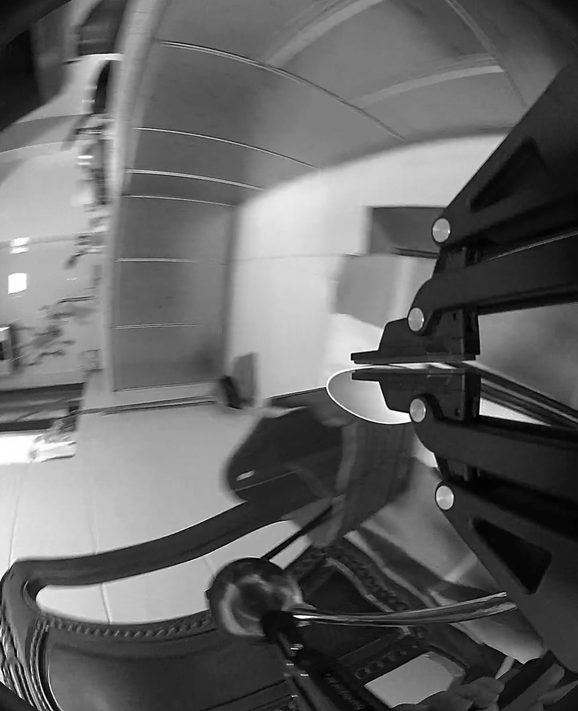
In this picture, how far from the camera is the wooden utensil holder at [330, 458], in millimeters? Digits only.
259
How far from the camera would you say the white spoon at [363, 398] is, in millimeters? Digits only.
132
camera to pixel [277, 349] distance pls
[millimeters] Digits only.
1336
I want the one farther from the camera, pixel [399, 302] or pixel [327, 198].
pixel [327, 198]
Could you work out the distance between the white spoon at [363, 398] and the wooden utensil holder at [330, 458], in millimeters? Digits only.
149
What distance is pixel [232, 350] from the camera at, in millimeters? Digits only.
1769
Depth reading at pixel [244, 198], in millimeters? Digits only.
1438
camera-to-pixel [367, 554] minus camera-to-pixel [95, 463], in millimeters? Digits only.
-576
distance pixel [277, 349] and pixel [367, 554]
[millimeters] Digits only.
1106
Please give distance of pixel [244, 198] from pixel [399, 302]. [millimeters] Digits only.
1469
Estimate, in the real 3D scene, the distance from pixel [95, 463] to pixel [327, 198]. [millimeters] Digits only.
1352
